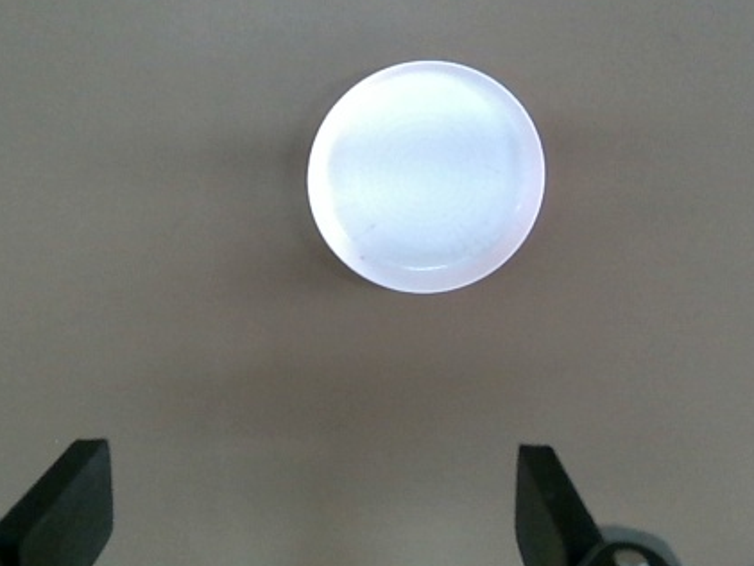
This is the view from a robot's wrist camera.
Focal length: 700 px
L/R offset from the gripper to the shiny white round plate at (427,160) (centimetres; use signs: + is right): 6.3
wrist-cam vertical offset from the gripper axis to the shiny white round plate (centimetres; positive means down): -5.3
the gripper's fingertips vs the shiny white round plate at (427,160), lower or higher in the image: lower
